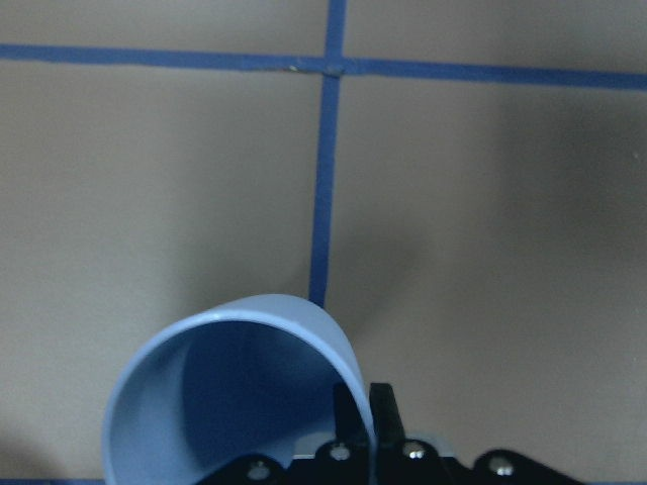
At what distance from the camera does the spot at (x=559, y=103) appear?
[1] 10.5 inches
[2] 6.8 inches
[1]
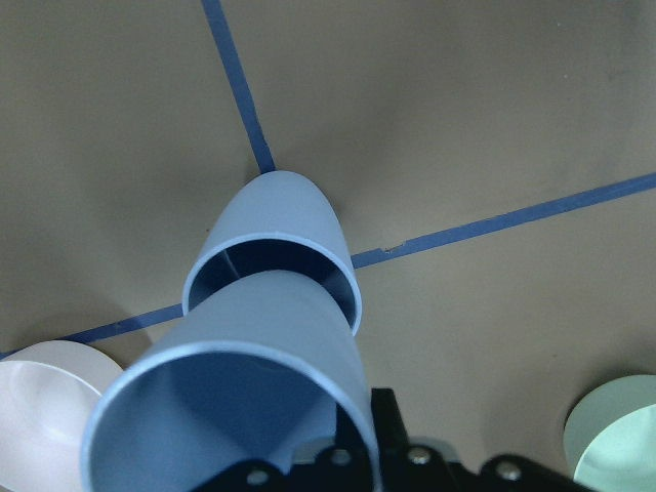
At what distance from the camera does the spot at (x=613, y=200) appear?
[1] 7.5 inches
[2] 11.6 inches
[2]
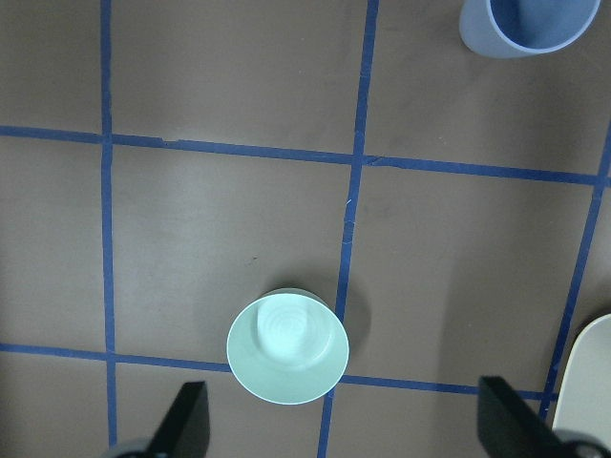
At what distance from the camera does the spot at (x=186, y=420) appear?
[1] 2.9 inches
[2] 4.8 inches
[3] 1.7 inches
[2]
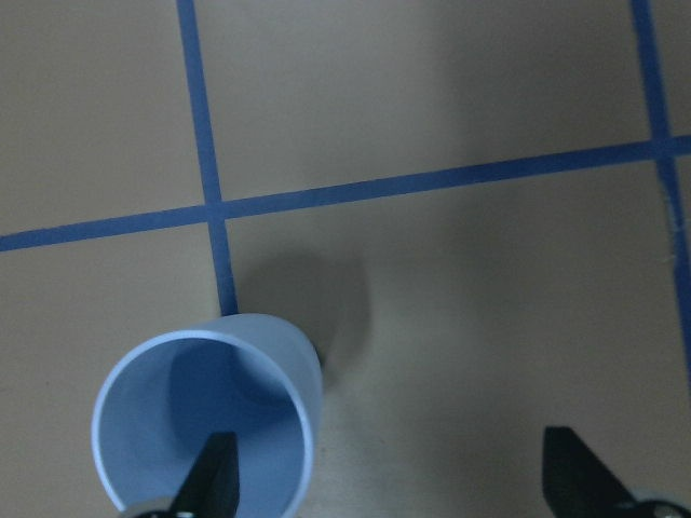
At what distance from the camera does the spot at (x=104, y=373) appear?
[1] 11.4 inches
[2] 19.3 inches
[1]
